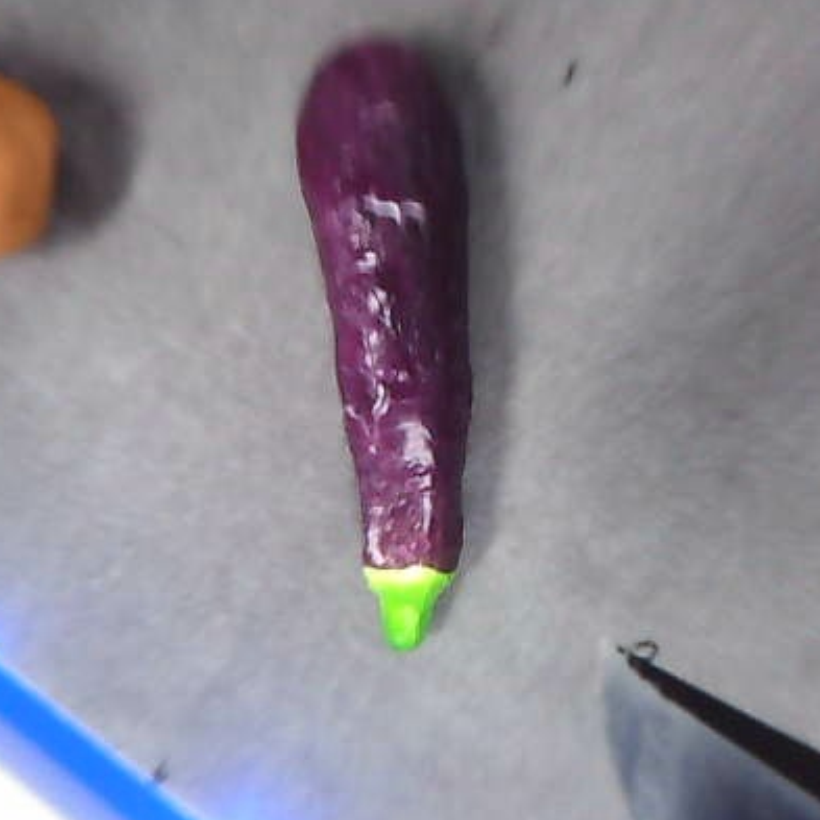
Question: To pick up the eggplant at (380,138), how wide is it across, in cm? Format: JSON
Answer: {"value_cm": 3.6}

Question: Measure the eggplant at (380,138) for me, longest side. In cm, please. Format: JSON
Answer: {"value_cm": 15.4}

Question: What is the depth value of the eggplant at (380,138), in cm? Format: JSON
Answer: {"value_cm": 24.4}

